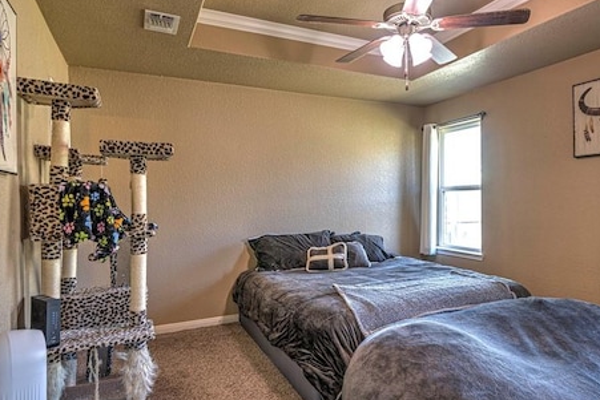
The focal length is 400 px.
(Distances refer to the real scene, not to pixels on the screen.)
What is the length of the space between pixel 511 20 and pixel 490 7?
1.03 m

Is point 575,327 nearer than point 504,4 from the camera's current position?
Yes

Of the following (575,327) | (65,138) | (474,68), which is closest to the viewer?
(575,327)

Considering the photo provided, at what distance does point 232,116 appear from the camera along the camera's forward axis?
166 inches

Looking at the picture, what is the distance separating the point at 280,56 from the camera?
355 centimetres

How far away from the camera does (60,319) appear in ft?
6.63

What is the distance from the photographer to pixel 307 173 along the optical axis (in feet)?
14.6

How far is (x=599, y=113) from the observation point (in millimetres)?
3024

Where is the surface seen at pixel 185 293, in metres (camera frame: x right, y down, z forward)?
(-1.09, 0.91, 3.95)

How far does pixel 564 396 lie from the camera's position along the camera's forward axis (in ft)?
4.17

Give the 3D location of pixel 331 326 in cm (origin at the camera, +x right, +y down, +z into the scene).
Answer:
(19, 73, 225)

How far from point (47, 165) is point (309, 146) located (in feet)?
8.10

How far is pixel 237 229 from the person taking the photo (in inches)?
164

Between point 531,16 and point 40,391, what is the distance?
3.41 metres

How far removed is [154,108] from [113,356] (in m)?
2.22

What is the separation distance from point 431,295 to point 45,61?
9.78ft

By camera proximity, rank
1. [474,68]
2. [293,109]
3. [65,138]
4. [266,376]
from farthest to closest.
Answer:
[293,109]
[474,68]
[266,376]
[65,138]

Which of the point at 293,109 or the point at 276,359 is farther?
the point at 293,109

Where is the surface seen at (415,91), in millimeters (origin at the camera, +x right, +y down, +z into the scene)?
(1267, -1173, 4332)

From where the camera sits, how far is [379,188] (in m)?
4.79

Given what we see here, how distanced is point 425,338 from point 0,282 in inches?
72.0

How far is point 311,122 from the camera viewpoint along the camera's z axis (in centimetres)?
450

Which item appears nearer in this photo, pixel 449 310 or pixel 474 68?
pixel 449 310
